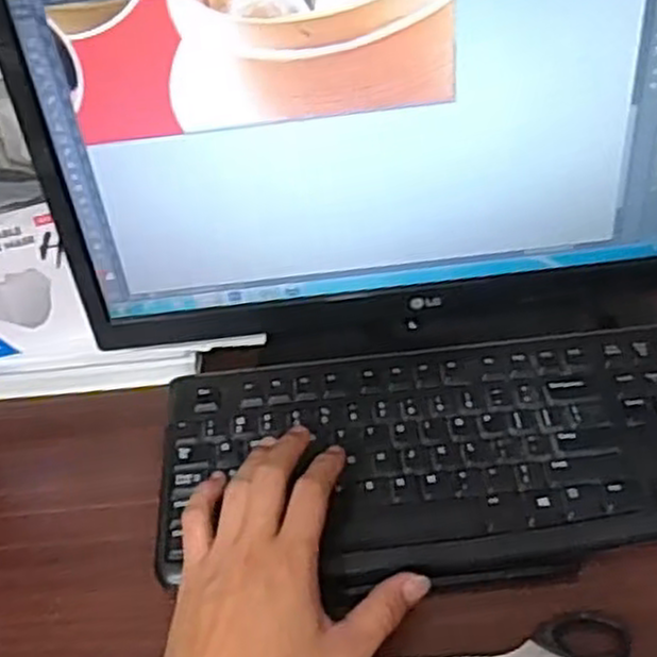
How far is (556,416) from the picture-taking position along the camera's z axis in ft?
1.703

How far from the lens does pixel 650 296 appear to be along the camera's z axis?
618 millimetres

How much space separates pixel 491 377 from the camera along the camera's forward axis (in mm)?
541

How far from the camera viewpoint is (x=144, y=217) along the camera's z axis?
18.62 inches

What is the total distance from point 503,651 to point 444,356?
194 millimetres

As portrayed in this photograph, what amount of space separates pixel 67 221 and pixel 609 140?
32.3cm

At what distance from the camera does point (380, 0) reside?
1.294 feet

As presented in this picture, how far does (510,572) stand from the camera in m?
0.470

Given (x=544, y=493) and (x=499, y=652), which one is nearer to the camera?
(x=499, y=652)

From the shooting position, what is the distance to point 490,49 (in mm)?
452

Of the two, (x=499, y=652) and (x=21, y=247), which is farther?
(x=21, y=247)

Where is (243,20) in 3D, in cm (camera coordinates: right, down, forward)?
(-4.4, -15.9, 39.7)

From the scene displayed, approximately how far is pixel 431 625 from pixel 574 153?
0.285 metres

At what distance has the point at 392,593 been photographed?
439 mm

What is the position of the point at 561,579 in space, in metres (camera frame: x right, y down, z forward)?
(0.133, 0.143, 0.466)

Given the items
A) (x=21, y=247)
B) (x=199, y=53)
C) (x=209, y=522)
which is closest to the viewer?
(x=199, y=53)

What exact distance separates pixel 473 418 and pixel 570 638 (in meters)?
0.141

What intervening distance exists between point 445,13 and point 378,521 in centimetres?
29.3

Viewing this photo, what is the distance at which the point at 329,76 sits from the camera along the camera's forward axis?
1.377 ft

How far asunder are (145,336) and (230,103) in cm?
18.4

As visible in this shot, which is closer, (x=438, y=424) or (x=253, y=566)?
(x=253, y=566)

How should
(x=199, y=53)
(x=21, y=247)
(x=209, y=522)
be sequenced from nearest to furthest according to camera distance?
(x=199, y=53) → (x=209, y=522) → (x=21, y=247)

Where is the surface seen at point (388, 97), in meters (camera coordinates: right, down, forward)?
(0.033, -0.128, 0.430)
